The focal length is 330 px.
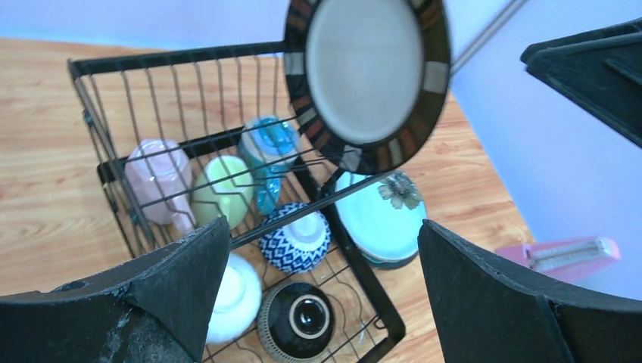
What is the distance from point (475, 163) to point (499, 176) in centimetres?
14.1

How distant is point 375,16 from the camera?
0.299 m

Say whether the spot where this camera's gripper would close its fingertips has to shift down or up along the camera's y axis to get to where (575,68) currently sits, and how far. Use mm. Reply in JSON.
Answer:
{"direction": "up", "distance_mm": 83}

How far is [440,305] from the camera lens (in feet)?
0.389

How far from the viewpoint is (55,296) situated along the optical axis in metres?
0.061

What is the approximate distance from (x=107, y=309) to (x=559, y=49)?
9.28 inches

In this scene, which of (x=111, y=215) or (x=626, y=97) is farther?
(x=111, y=215)

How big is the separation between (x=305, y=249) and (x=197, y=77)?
391 mm

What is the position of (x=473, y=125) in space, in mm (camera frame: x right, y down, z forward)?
(446, -180, 990)

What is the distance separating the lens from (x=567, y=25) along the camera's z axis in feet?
2.469

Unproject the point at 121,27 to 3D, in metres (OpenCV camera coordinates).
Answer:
(-0.363, -0.277, 0.571)

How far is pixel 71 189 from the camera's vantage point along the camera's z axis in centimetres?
45.3

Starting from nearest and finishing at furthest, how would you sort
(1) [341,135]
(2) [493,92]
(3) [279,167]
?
(1) [341,135], (3) [279,167], (2) [493,92]

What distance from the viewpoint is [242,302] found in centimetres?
39.6

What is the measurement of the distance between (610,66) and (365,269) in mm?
408

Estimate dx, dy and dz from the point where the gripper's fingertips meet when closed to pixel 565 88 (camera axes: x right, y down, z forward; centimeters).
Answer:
(14.0, -7.3, 3.8)

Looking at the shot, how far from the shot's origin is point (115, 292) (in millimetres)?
67

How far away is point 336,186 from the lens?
0.497 metres

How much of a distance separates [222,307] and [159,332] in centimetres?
32.3

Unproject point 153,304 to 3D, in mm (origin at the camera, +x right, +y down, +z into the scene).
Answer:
(-43, 30, 81)

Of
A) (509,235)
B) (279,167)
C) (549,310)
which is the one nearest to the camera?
(549,310)

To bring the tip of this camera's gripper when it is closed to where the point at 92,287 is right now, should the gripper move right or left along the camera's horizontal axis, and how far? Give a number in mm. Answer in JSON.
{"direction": "left", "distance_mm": 49}

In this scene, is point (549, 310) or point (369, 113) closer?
point (549, 310)

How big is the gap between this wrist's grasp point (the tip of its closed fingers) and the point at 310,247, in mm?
337

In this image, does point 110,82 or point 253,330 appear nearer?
point 253,330

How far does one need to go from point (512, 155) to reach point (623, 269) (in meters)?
0.355

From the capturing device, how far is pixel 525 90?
0.850m
